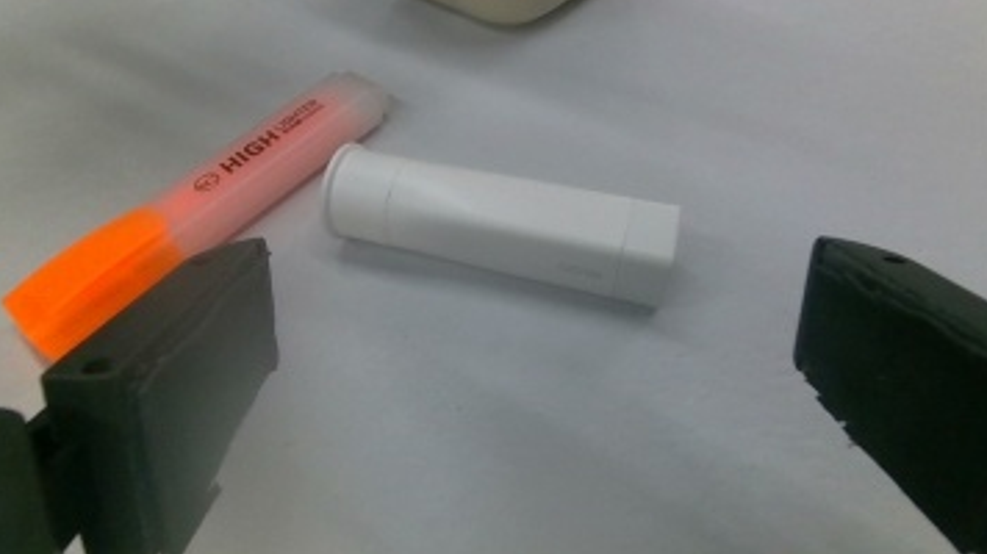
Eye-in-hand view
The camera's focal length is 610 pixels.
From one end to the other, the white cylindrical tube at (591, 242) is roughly 3.4 inches.
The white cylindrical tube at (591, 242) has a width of 0.9 inches.
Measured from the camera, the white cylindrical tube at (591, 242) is 5.5 inches away.
